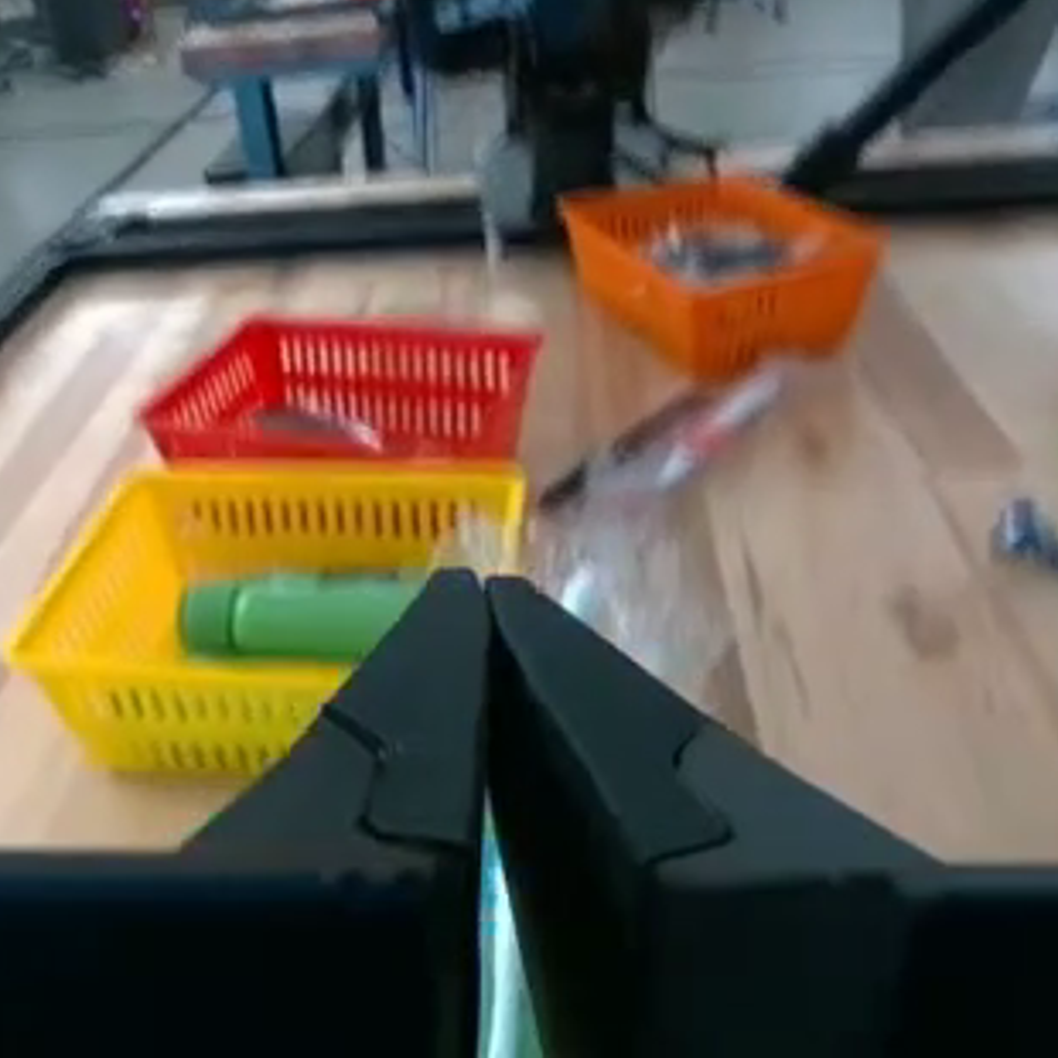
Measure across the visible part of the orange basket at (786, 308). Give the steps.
True span ≈ 15.9 cm
Edges: (589, 291), (878, 262)
Span in the image = √((878 - 589)² + (291 - 262)²) = 290 px
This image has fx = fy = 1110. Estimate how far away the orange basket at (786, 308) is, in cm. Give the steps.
Depth = focal length × true span / span in the image = 1110 × 15.9 / 290 = 60.9 cm
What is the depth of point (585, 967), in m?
0.070
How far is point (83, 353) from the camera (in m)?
0.719
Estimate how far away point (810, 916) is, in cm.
4.2
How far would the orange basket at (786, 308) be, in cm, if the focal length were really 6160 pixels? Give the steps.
Depth = focal length × true span / span in the image = 6160 × 15.9 / 290 = 337.7 cm
